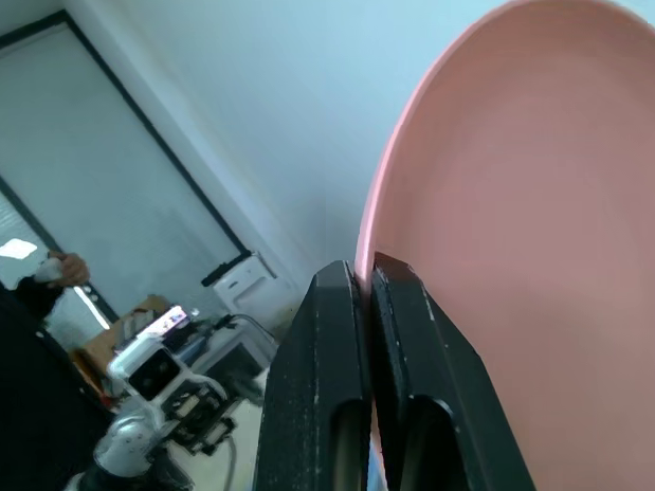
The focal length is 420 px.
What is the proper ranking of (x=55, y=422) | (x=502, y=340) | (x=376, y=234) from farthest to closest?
(x=55, y=422)
(x=502, y=340)
(x=376, y=234)

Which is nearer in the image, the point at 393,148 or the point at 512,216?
the point at 393,148

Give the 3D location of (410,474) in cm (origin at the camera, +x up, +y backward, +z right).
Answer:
(-3.6, -6.5, 1.3)

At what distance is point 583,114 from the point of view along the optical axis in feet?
0.470

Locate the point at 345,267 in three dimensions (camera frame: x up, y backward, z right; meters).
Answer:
(-0.004, -0.084, 0.004)

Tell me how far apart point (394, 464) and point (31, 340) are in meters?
1.092

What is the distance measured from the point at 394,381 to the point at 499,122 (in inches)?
3.84

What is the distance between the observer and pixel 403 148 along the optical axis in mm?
105

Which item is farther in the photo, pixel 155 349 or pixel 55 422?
pixel 55 422

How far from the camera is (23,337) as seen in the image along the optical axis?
2.960ft

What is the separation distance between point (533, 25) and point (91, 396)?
109.3 cm

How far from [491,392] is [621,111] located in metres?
0.137

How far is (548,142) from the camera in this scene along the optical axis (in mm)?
139

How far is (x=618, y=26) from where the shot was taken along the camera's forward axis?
0.133 metres

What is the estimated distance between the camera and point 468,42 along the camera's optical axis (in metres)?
0.102

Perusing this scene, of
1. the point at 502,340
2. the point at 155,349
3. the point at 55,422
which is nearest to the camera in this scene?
the point at 502,340

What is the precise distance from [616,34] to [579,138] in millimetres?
33

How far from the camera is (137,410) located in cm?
36.7

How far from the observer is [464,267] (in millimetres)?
122

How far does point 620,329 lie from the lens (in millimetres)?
145

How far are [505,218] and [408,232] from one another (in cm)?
3.8

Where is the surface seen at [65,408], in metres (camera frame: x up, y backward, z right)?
(-0.362, -0.902, -0.581)
